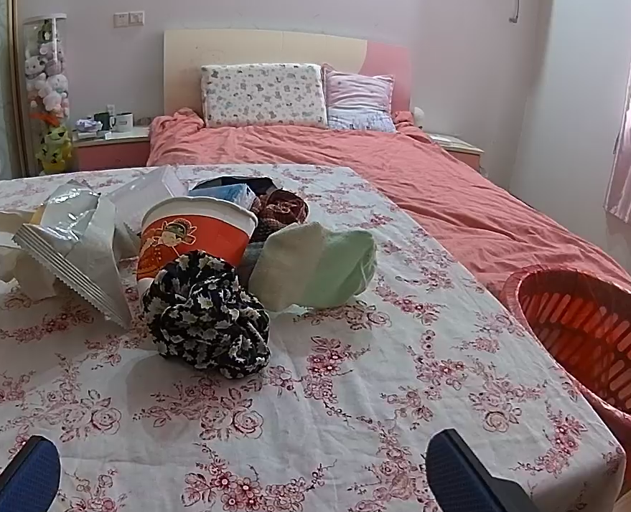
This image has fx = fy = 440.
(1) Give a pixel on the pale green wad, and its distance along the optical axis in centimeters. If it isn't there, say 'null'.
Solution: column 318, row 265, 31 centimetres
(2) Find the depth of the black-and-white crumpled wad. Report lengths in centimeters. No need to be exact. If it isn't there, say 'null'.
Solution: 23
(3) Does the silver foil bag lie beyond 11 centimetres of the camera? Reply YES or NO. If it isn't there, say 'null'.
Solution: YES
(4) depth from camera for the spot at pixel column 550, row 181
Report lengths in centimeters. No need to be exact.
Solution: 294
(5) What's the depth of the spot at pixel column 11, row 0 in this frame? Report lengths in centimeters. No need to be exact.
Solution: 178
